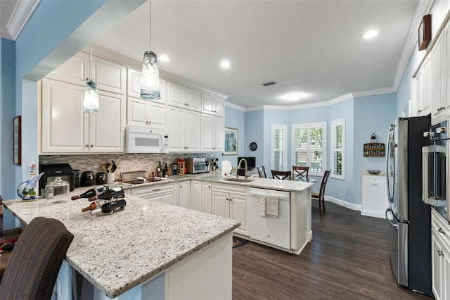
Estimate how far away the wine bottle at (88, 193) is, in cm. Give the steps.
Endpoints: (72, 200), (108, 185)
Actual size ≈ 31.2 cm
Apparent size = √((108 − 72)² + (200 − 185)²) = 39 px
Focal length ≈ 210 px
Depth = focal length × actual size ÷ apparent size = 210 × 31.2 ÷ 39 = 168.0 cm
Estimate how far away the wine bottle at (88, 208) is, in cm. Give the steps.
Endpoints: (81, 212), (96, 202)
Actual size ≈ 12.6 cm
Apparent size = √((96 − 81)² + (212 − 202)²) = 18 px
Depth = focal length × actual size ÷ apparent size = 210 × 12.6 ÷ 18 = 147.0 cm
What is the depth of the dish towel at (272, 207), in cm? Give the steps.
Endpoints: (272, 195), (272, 216)
Actual size ≈ 28.9 cm
Apparent size = 216 − 195 = 21 px
Depth = focal length × actual size ÷ apparent size = 210 × 28.9 ÷ 21 = 289.0 cm
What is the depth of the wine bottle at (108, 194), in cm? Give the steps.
Endpoints: (88, 198), (124, 192)
Actual size ≈ 28.0 cm
Apparent size = √((124 − 88)² + (198 − 192)²) = 36 px
Depth = focal length × actual size ÷ apparent size = 210 × 28.0 ÷ 36 = 163.3 cm
